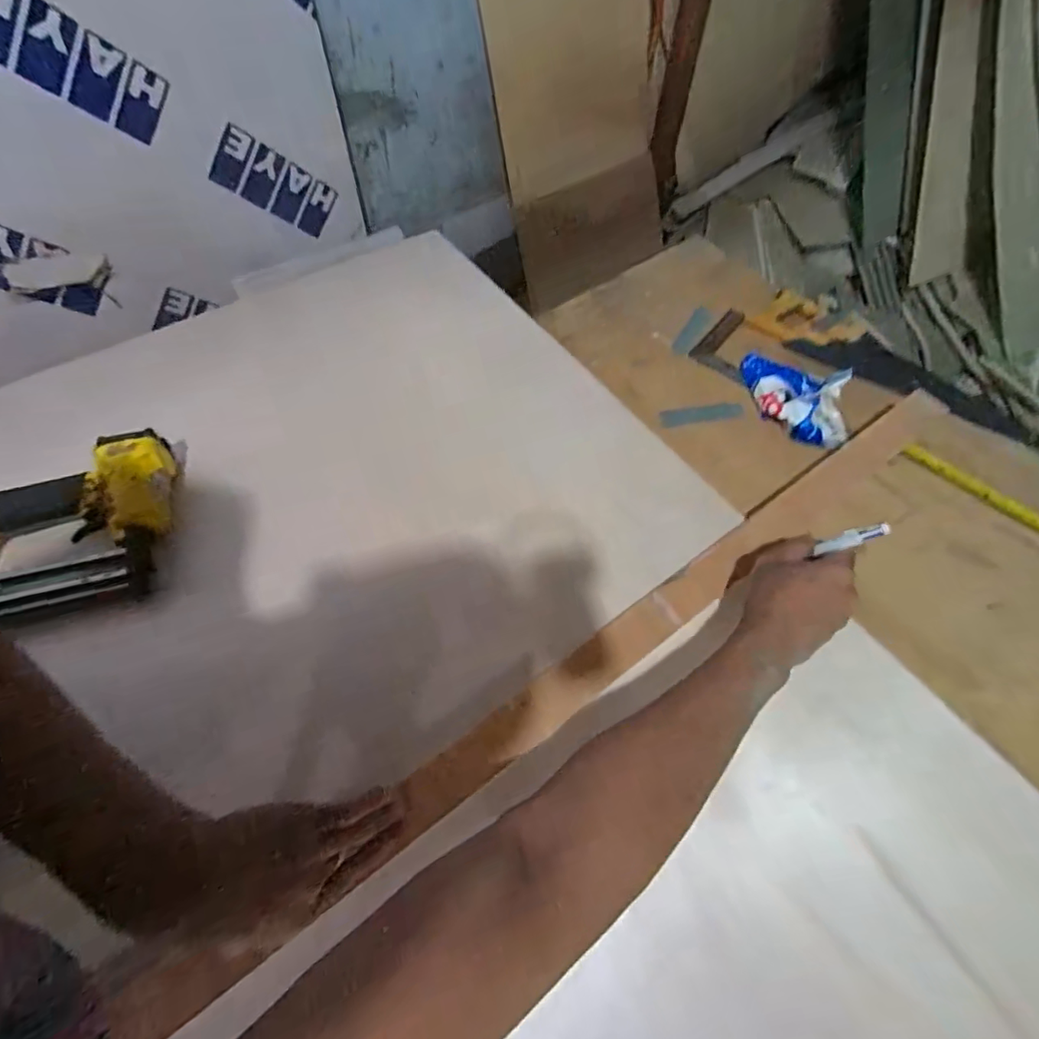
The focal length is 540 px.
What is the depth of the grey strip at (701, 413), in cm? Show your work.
Edges: (659, 420), (742, 408)
Physical span ≈ 11.4 cm
Span in pixels = √((742 - 659)² + (420 - 408)²) = 84 px
Depth = focal length × physical span / span in pixels = 540 × 11.4 / 84 = 73.3 cm
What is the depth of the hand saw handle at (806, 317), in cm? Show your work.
Edges: (761, 311), (862, 336)
Physical span ≈ 15.6 cm
Span in pixels = √((862 - 761)² + (336 - 311)²) = 104 px
Depth = focal length × physical span / span in pixels = 540 × 15.6 / 104 = 81.0 cm
